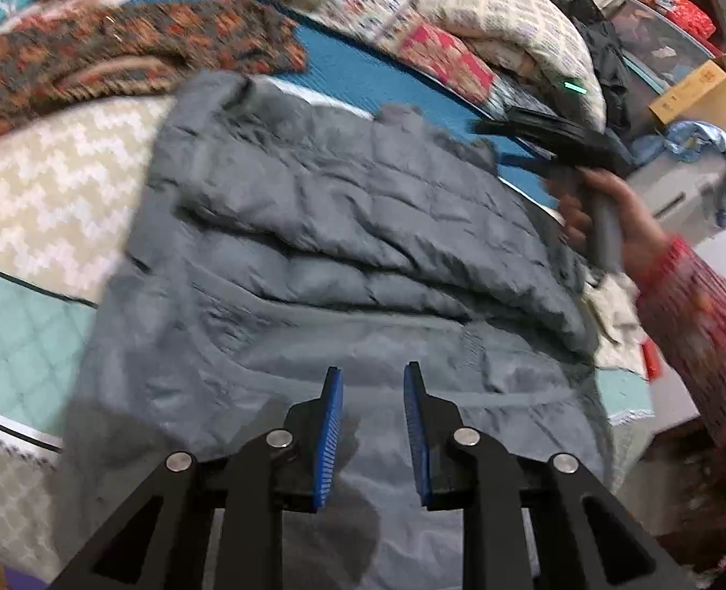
| pixel (492, 371) camera distance | 22 cm. |
| pixel (634, 336) camera depth | 49 cm. |
| the large grey quilted jacket seen at (348, 252) distance to camera | 19 cm. |
| pixel (427, 305) camera range | 22 cm. |
| how much farther pixel (435, 286) is than pixel (334, 293) | 3 cm. |
| pixel (518, 551) camera depth | 4 cm. |
